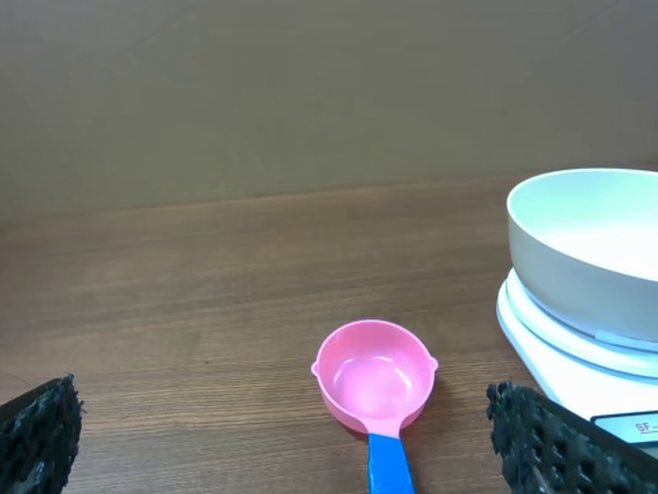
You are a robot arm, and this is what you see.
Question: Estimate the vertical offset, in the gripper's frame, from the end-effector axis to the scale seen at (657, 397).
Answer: 12.1 cm down.

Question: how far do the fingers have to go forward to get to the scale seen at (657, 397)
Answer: 12.5 cm.

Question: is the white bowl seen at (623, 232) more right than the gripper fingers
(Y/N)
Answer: Y.

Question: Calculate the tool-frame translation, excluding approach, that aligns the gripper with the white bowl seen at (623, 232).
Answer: 26.6 cm to the right, 7.4 cm down.

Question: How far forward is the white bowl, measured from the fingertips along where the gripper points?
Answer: 25.9 cm.

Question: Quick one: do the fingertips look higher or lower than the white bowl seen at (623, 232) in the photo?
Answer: Lower.

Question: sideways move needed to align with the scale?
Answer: 21.3 cm to the right.

